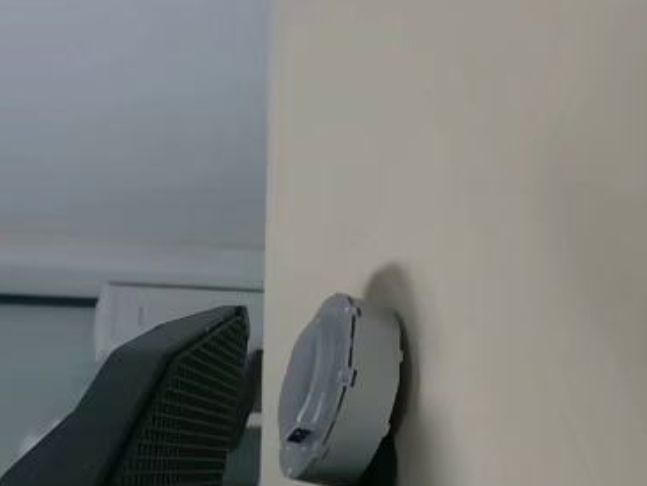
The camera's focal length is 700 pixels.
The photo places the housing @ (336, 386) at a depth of 12.6 in.
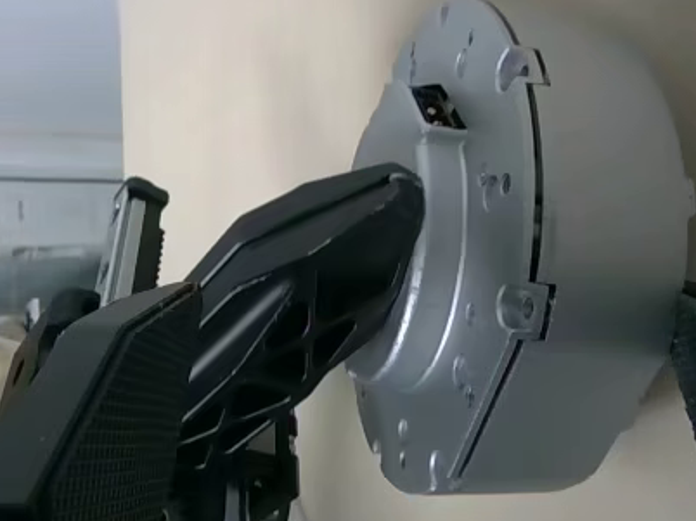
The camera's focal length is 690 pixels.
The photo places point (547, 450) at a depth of 4.2 in.
